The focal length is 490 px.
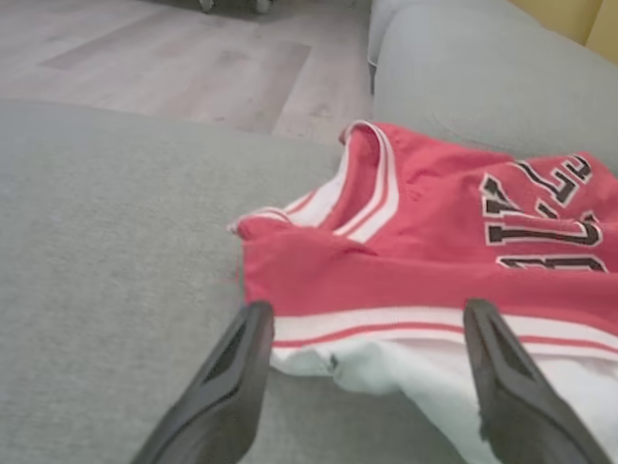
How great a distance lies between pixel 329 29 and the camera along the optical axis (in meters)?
2.62

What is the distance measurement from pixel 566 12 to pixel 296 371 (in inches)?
70.79

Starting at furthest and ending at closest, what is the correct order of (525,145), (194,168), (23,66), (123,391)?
1. (23,66)
2. (525,145)
3. (194,168)
4. (123,391)

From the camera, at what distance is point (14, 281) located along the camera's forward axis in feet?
0.67

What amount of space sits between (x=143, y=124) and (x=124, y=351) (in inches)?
9.08

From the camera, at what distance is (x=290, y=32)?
94.20 inches

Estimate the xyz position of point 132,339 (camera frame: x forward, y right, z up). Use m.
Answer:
(0.183, -0.064, -0.039)

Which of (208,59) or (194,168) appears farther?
(208,59)

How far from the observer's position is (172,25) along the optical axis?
7.067 feet

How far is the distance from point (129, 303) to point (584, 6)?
1721 mm

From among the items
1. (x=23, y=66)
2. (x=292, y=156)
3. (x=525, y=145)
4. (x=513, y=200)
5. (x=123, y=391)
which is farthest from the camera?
(x=23, y=66)

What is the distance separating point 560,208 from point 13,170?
0.31 meters

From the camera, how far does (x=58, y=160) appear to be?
303 millimetres

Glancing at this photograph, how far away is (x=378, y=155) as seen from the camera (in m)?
0.29

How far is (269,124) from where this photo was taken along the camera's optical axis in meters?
1.40

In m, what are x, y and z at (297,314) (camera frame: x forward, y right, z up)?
(0.187, -0.004, -0.032)

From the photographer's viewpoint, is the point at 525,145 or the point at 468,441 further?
the point at 525,145

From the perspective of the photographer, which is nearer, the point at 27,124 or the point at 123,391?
the point at 123,391

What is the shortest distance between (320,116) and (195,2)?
149.9cm

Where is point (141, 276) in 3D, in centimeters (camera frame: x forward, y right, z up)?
(21.4, -7.0, -1.9)

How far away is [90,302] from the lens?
19.8cm

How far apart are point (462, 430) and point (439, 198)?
0.14m

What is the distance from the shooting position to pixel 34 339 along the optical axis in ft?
0.59
